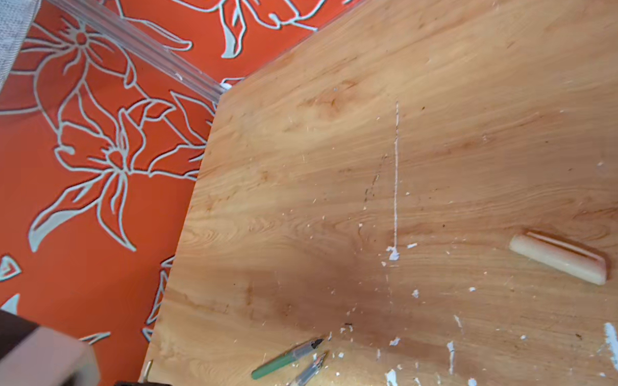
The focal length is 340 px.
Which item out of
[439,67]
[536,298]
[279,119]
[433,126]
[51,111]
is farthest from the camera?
[51,111]

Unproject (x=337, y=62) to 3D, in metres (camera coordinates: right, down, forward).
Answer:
(0.043, -0.182, 0.532)

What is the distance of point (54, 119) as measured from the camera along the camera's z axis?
684mm

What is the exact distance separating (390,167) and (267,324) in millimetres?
242

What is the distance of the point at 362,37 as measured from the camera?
505mm

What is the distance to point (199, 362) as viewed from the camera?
52.8cm

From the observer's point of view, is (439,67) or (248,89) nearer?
(439,67)

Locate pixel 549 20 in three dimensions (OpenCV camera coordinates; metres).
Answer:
(0.209, -0.139, 0.301)

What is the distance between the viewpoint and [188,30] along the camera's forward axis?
2.440ft

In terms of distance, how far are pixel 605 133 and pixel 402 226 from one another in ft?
0.551

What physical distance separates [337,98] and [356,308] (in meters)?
0.281

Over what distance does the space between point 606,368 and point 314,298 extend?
26.3 centimetres

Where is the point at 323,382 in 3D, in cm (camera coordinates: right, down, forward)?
(1.5, 18.3, 34.0)

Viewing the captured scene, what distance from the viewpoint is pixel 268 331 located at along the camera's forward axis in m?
0.433

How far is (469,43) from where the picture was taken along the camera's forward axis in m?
0.357

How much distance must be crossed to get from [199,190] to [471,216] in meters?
0.612

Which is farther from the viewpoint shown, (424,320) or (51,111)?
(51,111)

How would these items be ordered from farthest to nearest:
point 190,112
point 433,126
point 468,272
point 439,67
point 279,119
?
point 190,112 → point 279,119 → point 439,67 → point 433,126 → point 468,272

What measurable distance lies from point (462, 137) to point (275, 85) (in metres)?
0.418

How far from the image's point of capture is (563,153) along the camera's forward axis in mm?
254

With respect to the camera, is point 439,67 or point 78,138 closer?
point 439,67

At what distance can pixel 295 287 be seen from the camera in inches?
16.66

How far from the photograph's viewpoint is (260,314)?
0.458 meters
